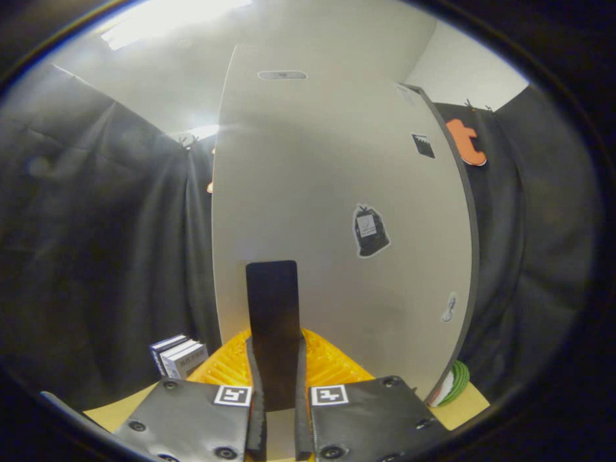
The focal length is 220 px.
[request] what depth is pixel (115, 290) at
Use a full sentence.
[reply] The camera sees pixel (115, 290) at a depth of 57.7 centimetres.
[request] Depth estimate for pixel (190, 323), please. Use a full sentence.
[reply] The distance from the camera to pixel (190, 323) is 84.7 centimetres.
[request] How far from the camera would you say pixel (124, 198) is? Use a full sentence.
[reply] Along the camera's viewing axis, pixel (124, 198) is 69.4 centimetres out.
